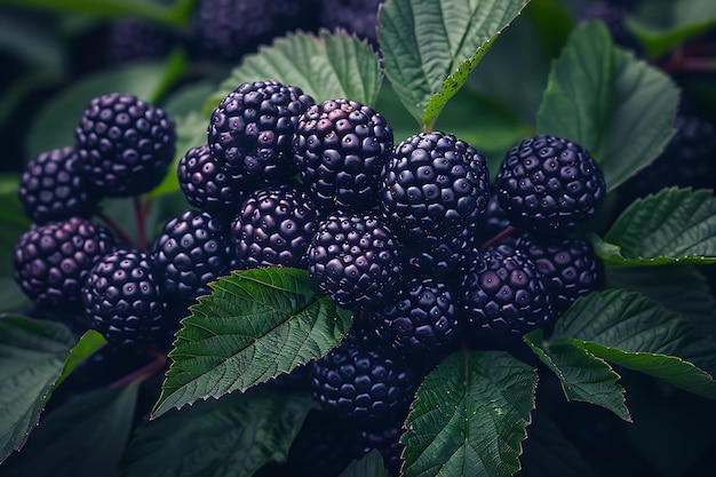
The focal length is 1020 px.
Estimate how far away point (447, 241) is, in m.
0.198
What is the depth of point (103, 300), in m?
0.210
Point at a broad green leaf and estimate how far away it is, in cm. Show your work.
Pixel: (249, 334)
Endpoints: (153, 410), (325, 295)
Apparent span = sqrt((325 - 153)**2 + (410 - 295)**2) = 207 px
True span ~ 4.0 cm
Depth = focal length * true span / apparent span = 1020 * 4.0 / 207 = 19.7 cm
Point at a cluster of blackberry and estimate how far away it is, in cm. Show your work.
Pixel: (321, 231)
Endpoints: (24, 199), (601, 268)
Apparent span = sqrt((601 - 24)**2 + (268 - 199)**2) = 581 px
True span ~ 11.8 cm
Depth = focal length * true span / apparent span = 1020 * 11.8 / 581 = 20.7 cm
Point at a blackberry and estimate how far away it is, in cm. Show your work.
Pixel: (342, 153)
Endpoints: (337, 98), (348, 209)
Apparent span = sqrt((348 - 337)**2 + (209 - 98)**2) = 112 px
True span ~ 2.2 cm
Depth = focal length * true span / apparent span = 1020 * 2.2 / 112 = 20.0 cm
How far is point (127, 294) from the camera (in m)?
0.209
